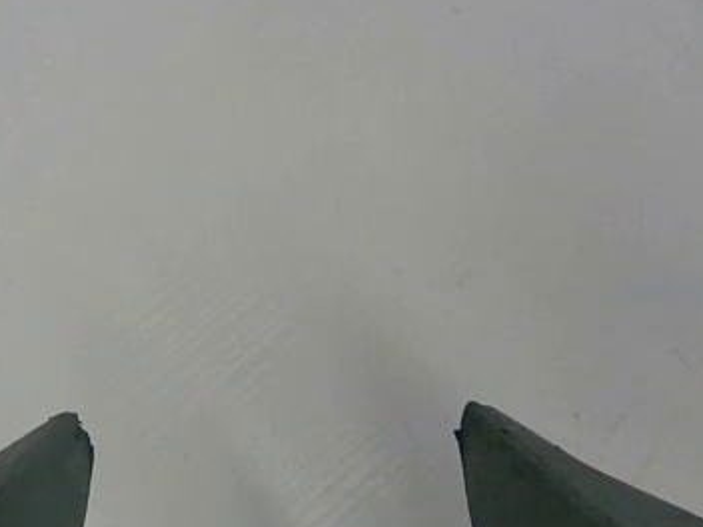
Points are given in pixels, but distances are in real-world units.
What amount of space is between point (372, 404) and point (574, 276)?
0.091 meters

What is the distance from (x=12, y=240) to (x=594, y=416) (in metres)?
0.246

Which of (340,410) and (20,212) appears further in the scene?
(20,212)

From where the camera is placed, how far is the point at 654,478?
279mm

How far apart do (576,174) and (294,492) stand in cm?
16.6

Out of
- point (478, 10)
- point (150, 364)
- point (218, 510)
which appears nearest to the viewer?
point (218, 510)

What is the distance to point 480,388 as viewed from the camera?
294mm

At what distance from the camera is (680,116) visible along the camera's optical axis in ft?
1.067

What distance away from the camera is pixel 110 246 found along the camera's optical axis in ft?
1.057

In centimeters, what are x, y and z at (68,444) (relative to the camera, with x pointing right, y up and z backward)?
(-4.9, -3.1, -12.8)

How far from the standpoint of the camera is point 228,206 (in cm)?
32.5

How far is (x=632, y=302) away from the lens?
11.85 inches

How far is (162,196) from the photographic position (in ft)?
1.078

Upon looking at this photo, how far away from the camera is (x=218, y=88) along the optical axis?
0.344 m

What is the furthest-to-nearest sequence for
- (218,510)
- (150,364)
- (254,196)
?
(254,196) → (150,364) → (218,510)

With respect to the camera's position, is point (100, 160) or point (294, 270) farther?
point (100, 160)

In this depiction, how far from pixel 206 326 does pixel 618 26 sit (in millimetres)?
209

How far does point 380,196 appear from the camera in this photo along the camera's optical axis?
322mm

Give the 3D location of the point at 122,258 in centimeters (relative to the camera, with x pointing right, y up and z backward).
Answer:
(-9.6, 0.2, -32.0)

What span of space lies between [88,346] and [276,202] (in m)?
0.097

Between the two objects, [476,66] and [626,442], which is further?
[476,66]

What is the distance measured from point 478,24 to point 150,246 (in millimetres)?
167

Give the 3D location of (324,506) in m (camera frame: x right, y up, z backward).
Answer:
(-0.010, -0.090, -0.282)
